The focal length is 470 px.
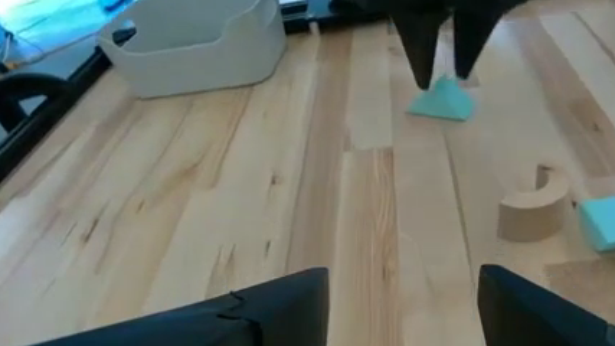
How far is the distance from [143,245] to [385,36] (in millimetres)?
381

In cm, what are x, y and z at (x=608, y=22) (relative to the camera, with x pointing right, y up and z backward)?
(32.9, 16.5, -48.6)

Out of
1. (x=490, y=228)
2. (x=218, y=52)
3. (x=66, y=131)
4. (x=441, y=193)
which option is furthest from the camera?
(x=66, y=131)

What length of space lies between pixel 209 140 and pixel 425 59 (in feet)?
0.76

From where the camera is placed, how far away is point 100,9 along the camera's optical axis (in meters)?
3.91

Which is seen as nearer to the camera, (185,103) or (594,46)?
(594,46)

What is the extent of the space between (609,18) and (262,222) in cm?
44.5

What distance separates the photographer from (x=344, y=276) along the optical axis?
30.3cm

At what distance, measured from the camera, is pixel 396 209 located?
1.114ft

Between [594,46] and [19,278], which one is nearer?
[19,278]

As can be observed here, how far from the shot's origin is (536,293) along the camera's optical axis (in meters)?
0.08

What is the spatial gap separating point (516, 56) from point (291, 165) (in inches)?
10.39

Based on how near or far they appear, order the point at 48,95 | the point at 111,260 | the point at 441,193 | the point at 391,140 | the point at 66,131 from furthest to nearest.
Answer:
the point at 48,95 → the point at 66,131 → the point at 391,140 → the point at 111,260 → the point at 441,193

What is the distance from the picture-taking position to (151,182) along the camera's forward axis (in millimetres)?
447

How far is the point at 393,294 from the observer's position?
281mm

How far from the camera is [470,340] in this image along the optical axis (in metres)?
0.25

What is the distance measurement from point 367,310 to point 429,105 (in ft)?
0.76

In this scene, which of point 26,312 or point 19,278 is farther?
point 19,278

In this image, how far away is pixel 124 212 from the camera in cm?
41.9

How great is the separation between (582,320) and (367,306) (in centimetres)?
21.8

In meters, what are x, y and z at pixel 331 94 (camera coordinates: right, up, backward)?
(0.027, 0.082, -0.499)

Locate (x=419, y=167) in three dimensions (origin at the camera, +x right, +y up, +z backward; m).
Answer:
(0.091, 0.004, -0.371)

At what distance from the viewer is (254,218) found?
372 mm
